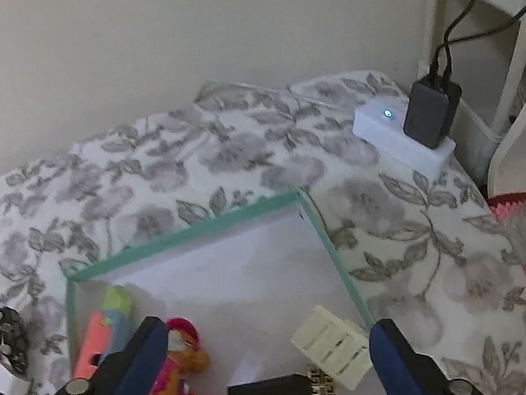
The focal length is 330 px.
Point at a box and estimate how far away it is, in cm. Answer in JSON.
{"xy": [315, 224], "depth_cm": 26.3}
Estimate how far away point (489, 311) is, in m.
0.221
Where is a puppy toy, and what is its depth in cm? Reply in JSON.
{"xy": [175, 368], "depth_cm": 18.7}
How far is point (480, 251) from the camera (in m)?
0.253
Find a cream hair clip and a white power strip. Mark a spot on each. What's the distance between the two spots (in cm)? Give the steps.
Cream hair clip: pixel (331, 345), depth ≈ 18.1 cm
White power strip: pixel (402, 138), depth ≈ 30.6 cm
Difference across the image ≈ 19.3 cm
Depth difference = 30.6 - 18.1 = 12.5 cm
Total distance = √(difference across the image² + depth difference²) = √(19.3² + 12.5²) = 23.0 cm
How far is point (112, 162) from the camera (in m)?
0.385
